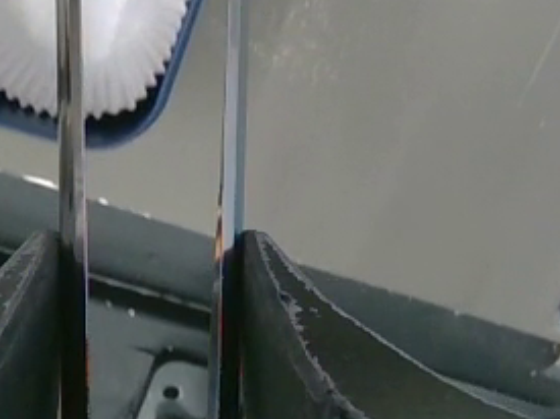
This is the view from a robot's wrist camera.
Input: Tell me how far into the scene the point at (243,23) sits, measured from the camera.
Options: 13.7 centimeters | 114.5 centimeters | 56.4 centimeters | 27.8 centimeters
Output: 27.8 centimeters
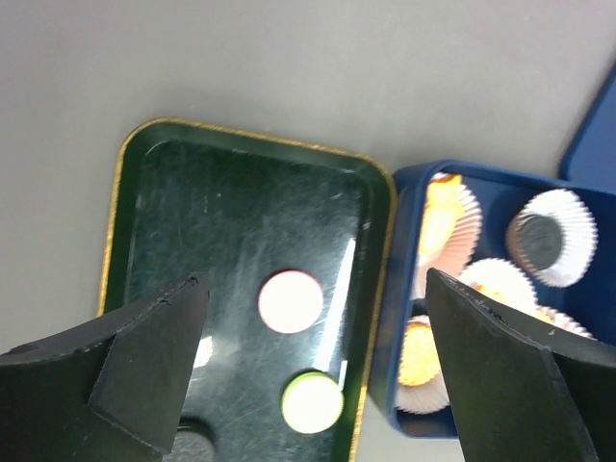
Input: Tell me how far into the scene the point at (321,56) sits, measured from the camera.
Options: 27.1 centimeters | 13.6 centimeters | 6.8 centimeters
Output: 27.1 centimeters
